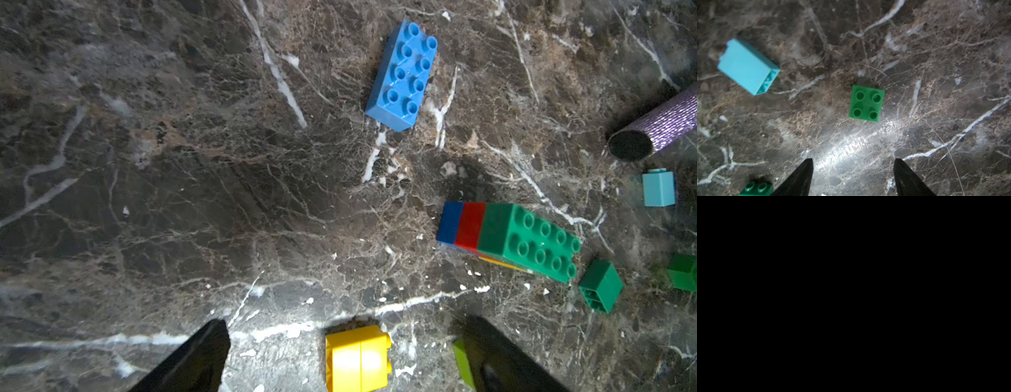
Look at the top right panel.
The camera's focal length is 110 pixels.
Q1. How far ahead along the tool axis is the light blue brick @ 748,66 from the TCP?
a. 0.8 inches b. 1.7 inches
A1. b

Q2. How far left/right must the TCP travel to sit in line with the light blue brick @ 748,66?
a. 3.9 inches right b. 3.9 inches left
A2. b

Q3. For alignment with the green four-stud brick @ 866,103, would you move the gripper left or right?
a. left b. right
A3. b

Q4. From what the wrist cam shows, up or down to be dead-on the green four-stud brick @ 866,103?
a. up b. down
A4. a

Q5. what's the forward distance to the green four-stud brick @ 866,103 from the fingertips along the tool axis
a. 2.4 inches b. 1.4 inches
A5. b

